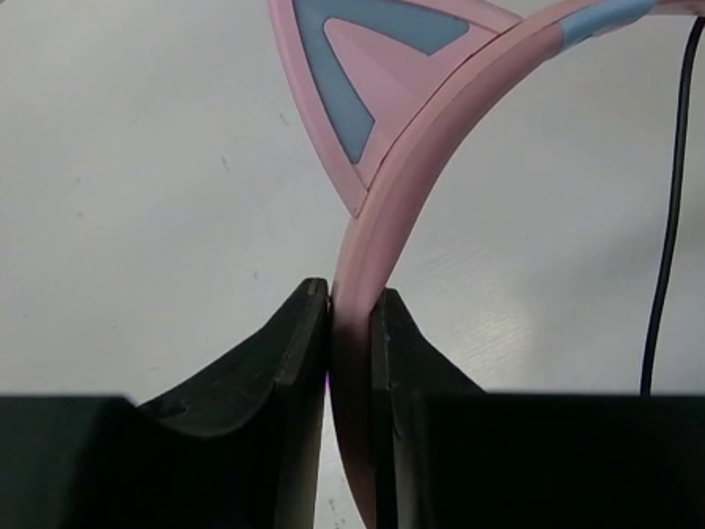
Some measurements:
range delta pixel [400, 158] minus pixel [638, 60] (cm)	-30.6
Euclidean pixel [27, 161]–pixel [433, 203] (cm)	41.0
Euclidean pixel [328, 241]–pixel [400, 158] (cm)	36.7
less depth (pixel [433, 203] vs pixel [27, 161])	pixel [433, 203]
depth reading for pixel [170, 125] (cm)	56.0
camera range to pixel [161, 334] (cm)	52.9
